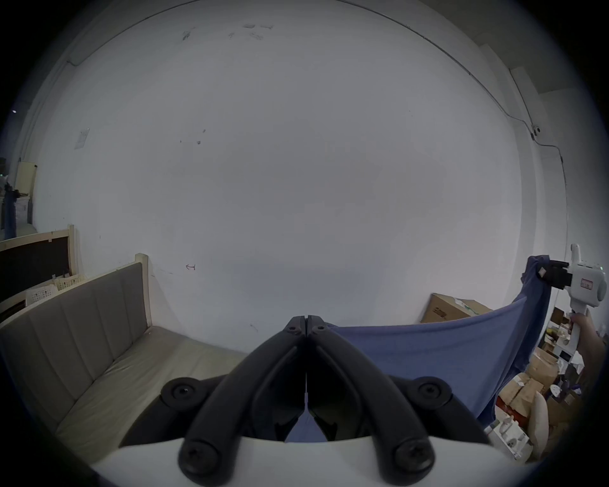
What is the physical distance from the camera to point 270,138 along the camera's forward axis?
2.123 feet

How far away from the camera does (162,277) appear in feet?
2.257

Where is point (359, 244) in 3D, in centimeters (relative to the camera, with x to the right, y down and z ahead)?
(23.0, 0.1, 73.4)

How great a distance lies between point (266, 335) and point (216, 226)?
21.15 inches

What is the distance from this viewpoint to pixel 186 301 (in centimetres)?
71.3

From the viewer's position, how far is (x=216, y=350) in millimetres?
722

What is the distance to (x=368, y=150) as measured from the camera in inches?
26.86

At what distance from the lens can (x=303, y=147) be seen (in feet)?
2.175

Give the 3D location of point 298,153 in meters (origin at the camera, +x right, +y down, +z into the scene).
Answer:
(-0.025, -0.362, 0.665)

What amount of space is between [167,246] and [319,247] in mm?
688

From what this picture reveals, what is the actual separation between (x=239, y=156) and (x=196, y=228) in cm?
34.9

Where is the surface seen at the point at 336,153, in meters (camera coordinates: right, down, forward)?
(0.128, -0.373, 0.676)

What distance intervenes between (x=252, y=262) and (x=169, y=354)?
60.4cm

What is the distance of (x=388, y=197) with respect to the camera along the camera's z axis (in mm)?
716

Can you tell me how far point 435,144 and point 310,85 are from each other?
0.699 meters

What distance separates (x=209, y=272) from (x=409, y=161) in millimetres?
1038

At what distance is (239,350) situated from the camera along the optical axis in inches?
30.15

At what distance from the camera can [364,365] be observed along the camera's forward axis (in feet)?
0.191
